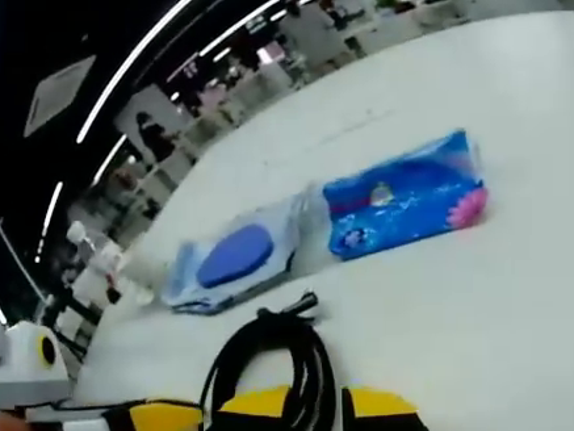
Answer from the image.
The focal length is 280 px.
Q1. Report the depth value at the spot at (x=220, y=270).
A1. about 29.0 cm

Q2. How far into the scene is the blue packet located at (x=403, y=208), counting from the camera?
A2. about 19.2 cm

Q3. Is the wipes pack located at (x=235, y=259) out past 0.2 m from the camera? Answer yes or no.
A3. yes

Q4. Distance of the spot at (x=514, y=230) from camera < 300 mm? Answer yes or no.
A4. yes

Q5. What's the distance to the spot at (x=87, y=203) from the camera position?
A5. about 411.9 cm

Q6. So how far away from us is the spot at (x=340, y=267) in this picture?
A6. about 20.4 cm

